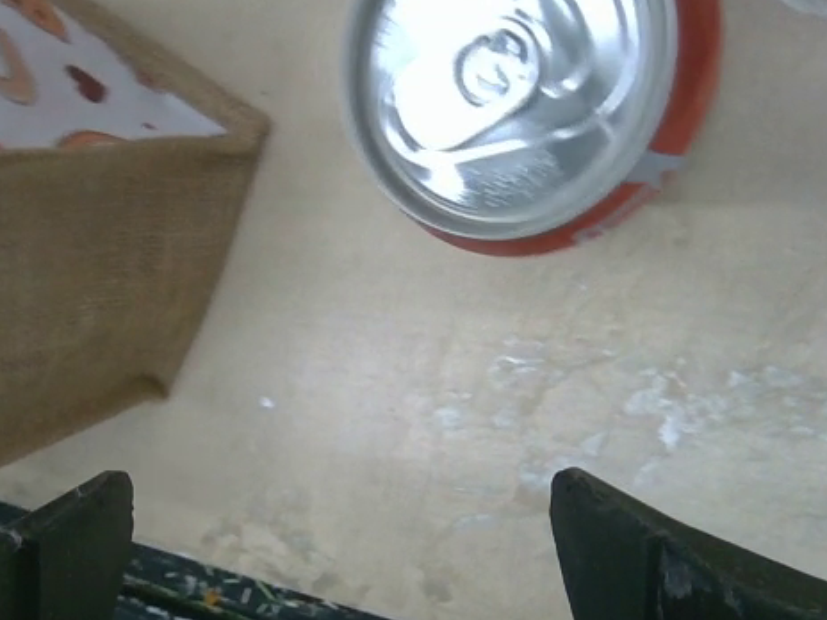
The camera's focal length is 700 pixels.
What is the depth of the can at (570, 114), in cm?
11.5
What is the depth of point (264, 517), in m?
0.328
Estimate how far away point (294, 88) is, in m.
0.246
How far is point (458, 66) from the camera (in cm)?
11.3
